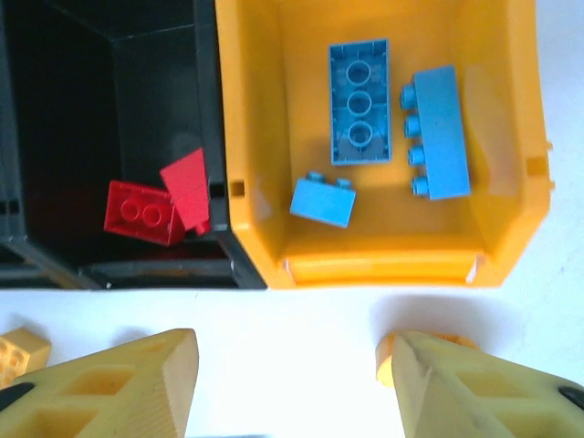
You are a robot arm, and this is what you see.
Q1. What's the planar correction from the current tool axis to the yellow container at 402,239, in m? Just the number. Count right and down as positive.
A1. (0.058, 0.024)

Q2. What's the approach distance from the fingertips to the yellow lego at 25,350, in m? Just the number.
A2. 0.121

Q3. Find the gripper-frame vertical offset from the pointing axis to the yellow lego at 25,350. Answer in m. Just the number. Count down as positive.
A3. 0.134

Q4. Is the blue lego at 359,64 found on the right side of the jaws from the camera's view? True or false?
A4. true

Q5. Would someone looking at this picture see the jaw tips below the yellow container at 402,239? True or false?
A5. true

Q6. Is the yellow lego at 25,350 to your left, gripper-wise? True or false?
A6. true

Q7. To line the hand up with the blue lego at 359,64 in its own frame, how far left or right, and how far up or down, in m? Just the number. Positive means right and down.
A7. (0.034, -0.060)

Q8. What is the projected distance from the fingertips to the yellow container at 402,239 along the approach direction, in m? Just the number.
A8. 0.098

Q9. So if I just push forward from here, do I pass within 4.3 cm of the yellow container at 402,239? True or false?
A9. false

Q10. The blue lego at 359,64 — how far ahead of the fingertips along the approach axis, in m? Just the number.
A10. 0.139

